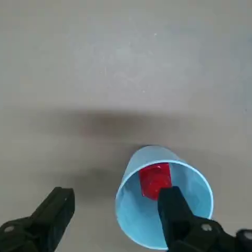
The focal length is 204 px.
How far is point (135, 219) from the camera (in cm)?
18.2
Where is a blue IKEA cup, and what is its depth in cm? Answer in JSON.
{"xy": [144, 221], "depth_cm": 18.5}
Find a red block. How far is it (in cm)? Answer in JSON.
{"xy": [153, 180], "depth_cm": 18.4}
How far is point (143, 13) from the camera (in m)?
0.208
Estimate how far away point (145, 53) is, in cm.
21.4
